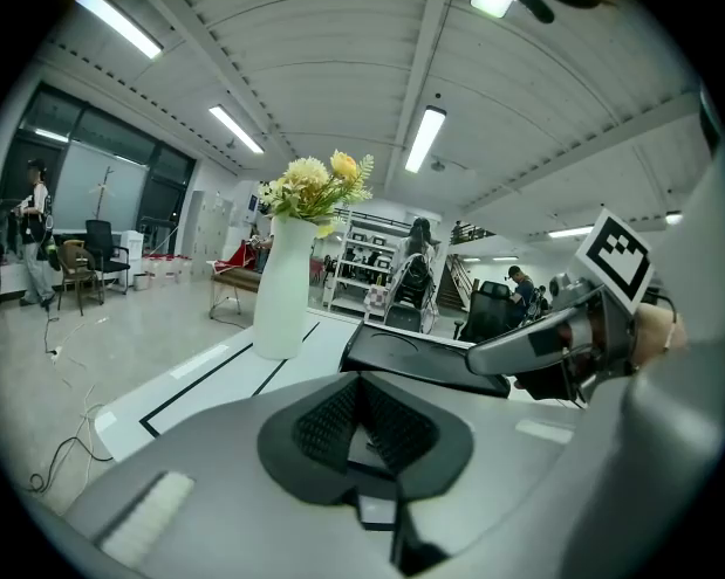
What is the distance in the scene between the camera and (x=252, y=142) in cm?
195.8

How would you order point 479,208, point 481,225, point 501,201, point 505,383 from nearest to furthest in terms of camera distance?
1. point 505,383
2. point 501,201
3. point 479,208
4. point 481,225

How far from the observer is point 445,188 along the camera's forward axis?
10.037 ft

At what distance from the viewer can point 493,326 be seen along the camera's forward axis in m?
1.713

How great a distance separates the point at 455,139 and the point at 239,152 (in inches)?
161.02

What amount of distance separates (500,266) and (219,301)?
22.085 feet

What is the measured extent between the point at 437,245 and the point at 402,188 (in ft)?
4.879

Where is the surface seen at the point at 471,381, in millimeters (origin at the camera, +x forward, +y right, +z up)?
(207, 151, -129)

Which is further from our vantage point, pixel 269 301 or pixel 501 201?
pixel 501 201

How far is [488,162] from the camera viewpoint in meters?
1.896

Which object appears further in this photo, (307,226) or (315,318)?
(315,318)

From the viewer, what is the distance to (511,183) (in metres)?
2.094

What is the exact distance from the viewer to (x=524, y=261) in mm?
4201

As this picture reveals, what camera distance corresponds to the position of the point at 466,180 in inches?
100.82

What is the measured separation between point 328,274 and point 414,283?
13.534ft

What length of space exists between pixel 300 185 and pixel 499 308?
88.25 inches

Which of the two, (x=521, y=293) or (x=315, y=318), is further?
(x=521, y=293)

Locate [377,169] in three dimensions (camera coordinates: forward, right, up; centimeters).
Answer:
(302.0, 29.7, 234.2)

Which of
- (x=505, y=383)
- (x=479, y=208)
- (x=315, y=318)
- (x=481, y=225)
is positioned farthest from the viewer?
(x=481, y=225)

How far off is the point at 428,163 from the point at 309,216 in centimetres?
315.5

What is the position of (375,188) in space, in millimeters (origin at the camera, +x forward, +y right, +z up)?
(3728, 298, 2322)

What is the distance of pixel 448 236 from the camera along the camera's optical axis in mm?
3751

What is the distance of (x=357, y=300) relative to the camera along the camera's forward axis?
412.0cm
